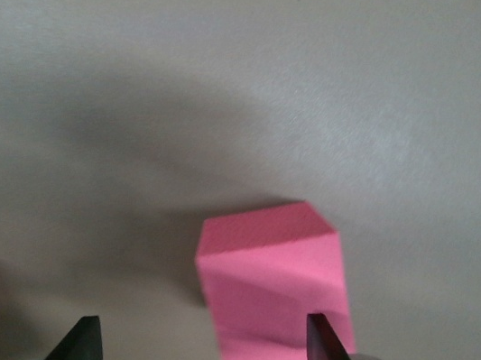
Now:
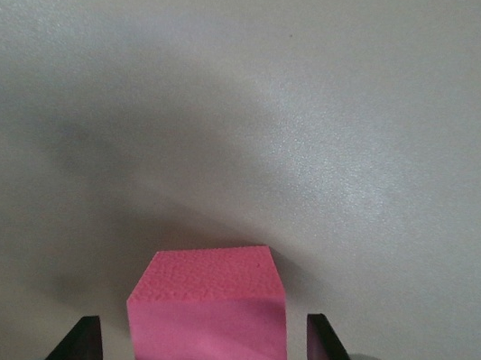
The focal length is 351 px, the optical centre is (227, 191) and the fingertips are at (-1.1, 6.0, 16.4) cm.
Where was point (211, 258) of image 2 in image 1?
[259, 217]
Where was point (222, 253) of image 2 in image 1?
[267, 212]
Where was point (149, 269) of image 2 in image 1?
[204, 233]
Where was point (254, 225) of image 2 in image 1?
[291, 184]
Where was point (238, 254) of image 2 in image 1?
[283, 211]
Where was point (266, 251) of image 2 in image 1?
[308, 204]
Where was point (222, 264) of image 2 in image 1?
[271, 220]
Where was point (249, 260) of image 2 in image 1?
[294, 213]
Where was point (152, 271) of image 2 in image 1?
[207, 233]
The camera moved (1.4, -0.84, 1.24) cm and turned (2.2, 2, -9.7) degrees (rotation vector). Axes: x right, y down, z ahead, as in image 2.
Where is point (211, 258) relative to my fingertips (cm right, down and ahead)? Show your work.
In image 1: (259, 217)
Lens distortion: small
Without the rotation = (259, 217) rotated by (-2.2, -2, 9.7) degrees = (241, 234)
Parallax in x = 241 - 211 = 30 px
Pixels from centre = 241 - 227 = 14 px
Depth = (focal length * move right - pixels from centre * move ahead) / parallax = (351 * 1.4 - 14 * 1.24) / 30 = (491.4 - 17.36) / 30 = 474.04 / 30 = 15.8 cm
Right of the camera = (x - centre x) * depth / focal length = (211 - 227) * 15.8 / 351 = -0.7 cm
Down from the camera = (y - centre y) * depth / focal length = (258 - 191) * 15.8 / 351 = 3.0 cm
From the fingertips = (right, down, depth) - fingertips = (-0.7, 3.0, 15.8) - (-1.1, 6.0, 16.4) = (0.4, -3.0, -0.6) cm
Between the fingers? no
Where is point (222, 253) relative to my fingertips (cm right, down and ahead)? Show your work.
In image 1: (267, 212)
Lens distortion: small
Without the rotation = (267, 212) rotated by (-2.2, -2, 9.7) degrees = (250, 231)
Parallax in x = 250 - 222 = 28 px
Pixels from centre = 250 - 227 = 23 px
Depth = (focal length * move right - pixels from centre * move ahead) / parallax = (351 * 1.4 - 23 * 1.24) / 28 = (491.4 - 28.52) / 28 = 462.88 / 28 = 16.5 cm
Right of the camera = (x - centre x) * depth / focal length = (222 - 227) * 16.5 / 351 = -0.2 cm
Down from the camera = (y - centre y) * depth / focal length = (253 - 191) * 16.5 / 351 = 2.9 cm
From the fingertips = (right, down, depth) - fingertips = (-0.2, 2.9, 16.5) - (-1.1, 6.0, 16.4) = (0.9, -3.1, 0.1) cm
Between the fingers? no
